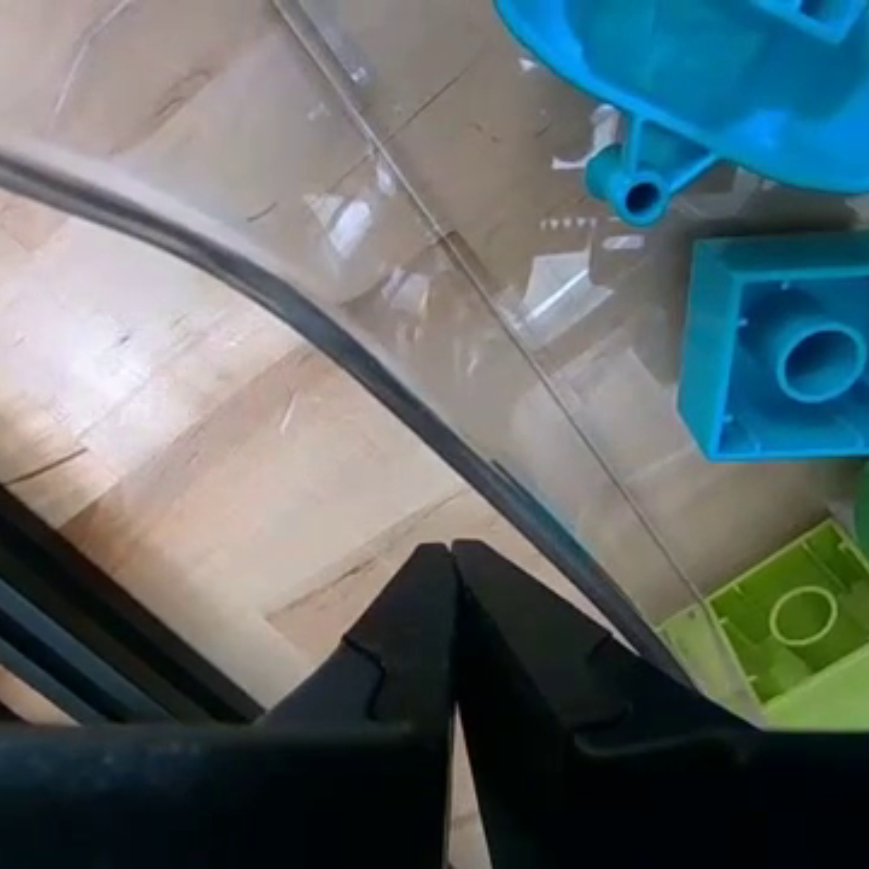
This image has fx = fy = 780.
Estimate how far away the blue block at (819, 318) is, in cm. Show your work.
Real span ≈ 3.6 cm
Edges: (819, 235), (819, 457)
Span in the image = 457 - 235 = 222 px
Depth = focal length · real span / span in the image = 780 · 3.6 / 222 = 12.6 cm
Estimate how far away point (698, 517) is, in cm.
16.1
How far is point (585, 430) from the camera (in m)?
0.152
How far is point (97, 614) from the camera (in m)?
0.176
